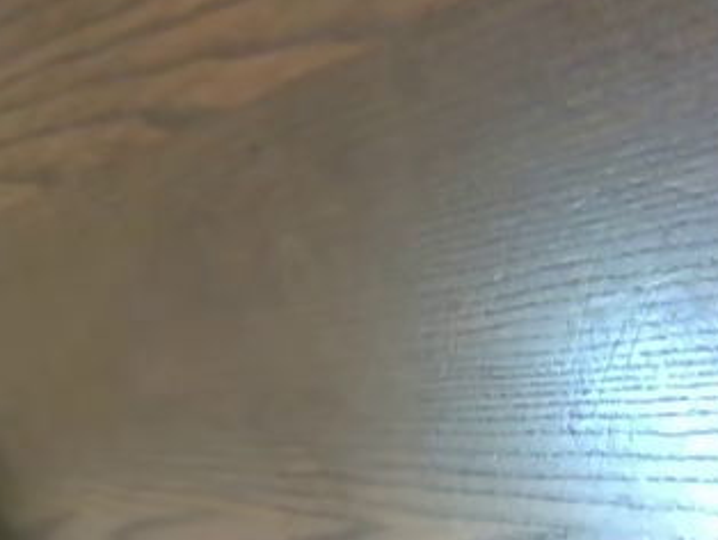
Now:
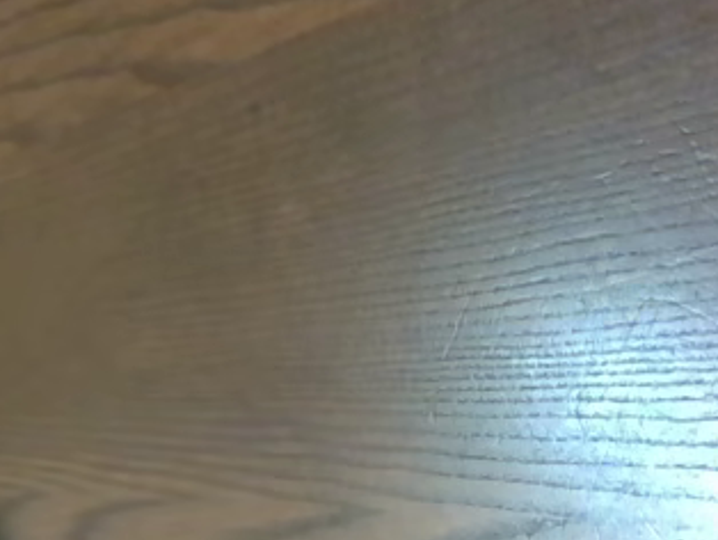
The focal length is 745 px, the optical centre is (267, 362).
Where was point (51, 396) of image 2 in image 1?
[80, 420]
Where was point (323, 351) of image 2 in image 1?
[329, 374]
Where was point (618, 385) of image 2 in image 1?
[607, 402]
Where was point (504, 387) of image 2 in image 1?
[499, 406]
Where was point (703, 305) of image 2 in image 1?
[680, 324]
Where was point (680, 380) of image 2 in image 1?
[665, 397]
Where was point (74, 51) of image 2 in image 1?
[88, 100]
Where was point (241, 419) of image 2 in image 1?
[256, 440]
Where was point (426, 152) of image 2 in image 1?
[413, 186]
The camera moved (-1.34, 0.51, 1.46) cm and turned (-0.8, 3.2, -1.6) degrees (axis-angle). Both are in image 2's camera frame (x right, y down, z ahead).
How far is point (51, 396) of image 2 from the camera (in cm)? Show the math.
Match in image 1: (80, 420)
Lens distortion: small
Corrected for the turn = (80, 420) rotated by (0.8, -3.2, 1.6) degrees = (34, 404)
Disparity in x = 34 - 51 = -17 px
Pixels from centre = 34 - 267 = -233 px
Depth = (focal length · move right - pixels from centre · move ahead) / disparity = (745 · (-1.34) - (-233) · 1.46) / (-17) = (-998.3 - (-340.18)) / (-17) = -658.12 / (-17) = 38.7 cm
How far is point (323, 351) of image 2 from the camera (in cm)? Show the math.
Match in image 1: (329, 374)
Lens distortion: small
Corrected for the turn = (329, 374) rotated by (0.8, -3.2, 1.6) degrees = (287, 365)
Disparity in x = 287 - 323 = -36 px
Pixels from centre = 287 - 267 = 20 px
Depth = (focal length · move right - pixels from centre · move ahead) / disparity = (745 · (-1.34) - 20 · 1.46) / (-36) = (-998.3 - 29.2) / (-36) = -1027.5 / (-36) = 28.5 cm
